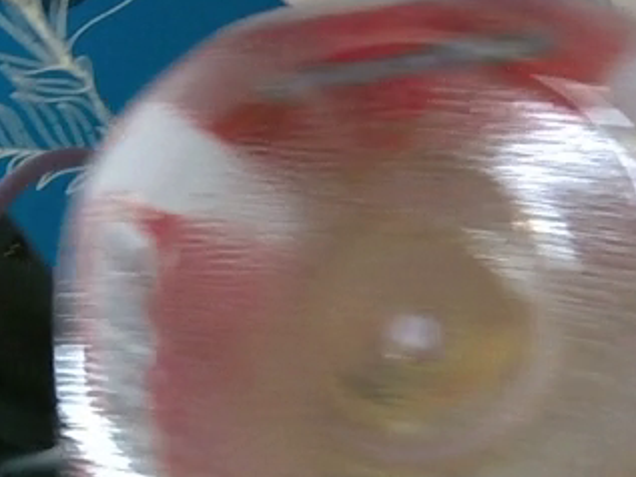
I'm checking: the spot at 291,191 further than 20 centimetres from the camera?

No.

I want to know how far the spot at 476,243 is from the camera. No need to be exact. Don't use digits.

Eight centimetres.

In terms of distance from the camera, does the spot at 9,399 exceed the spot at 23,135?

No.

How far is the spot at 149,71 from me, looking through this camera? No need to be exact. Don't use digits.

Seventy centimetres.

At what distance from the camera does the spot at 476,267 appear? No need to be exact. Don't use digits.

Eight centimetres.

